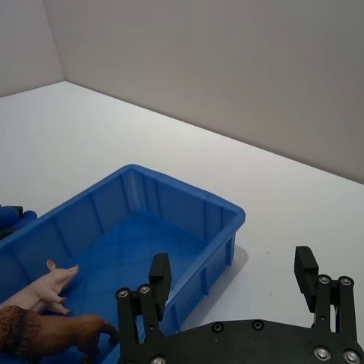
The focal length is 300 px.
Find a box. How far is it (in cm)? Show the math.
Location: (209, 204)
Edges: (12, 234), (233, 258)
Size in the image = sqrt((233 - 12)**2 + (258 - 234)**2) = 222 px
Physical size ~ 22.6 cm
Depth = focal length * physical size / size in the image = 300 * 22.6 / 222 = 30.5 cm
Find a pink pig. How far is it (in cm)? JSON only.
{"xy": [35, 288], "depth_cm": 28.1}
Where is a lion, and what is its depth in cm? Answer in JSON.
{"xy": [35, 334], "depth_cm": 22.1}
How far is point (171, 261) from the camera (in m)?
0.35
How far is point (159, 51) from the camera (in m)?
0.62
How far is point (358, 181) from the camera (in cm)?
50.4
